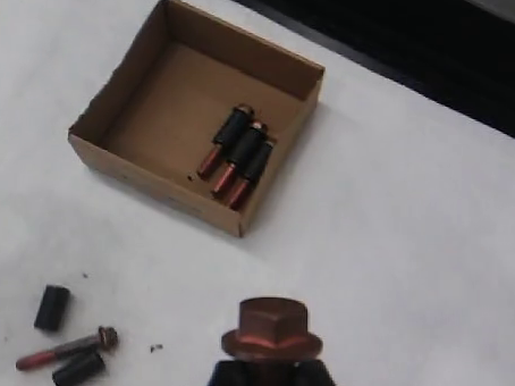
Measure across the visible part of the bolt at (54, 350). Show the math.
True span ≈ 7.6 cm
Opposite edges: (18, 360), (117, 335)
Span in pixels = sqrt((117 - 18)^2 + (360 - 335)^2) = 102 px
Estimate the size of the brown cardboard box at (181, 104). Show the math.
True span ≈ 16.1 cm
Opposite edges: (114, 73), (286, 154)
Span in pixels = sqrt((286 - 114)^2 + (154 - 73)^2) = 190 px
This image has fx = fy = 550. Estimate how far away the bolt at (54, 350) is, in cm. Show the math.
Distance = focal length * true span / span in pixels = 550 * 7.6 / 102 = 41.0 cm
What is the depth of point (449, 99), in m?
0.548
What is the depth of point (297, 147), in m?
0.505
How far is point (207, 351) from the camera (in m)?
0.444
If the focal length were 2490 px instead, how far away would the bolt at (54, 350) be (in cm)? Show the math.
Distance = focal length * true span / span in pixels = 2490 * 7.6 / 102 = 185.5 cm
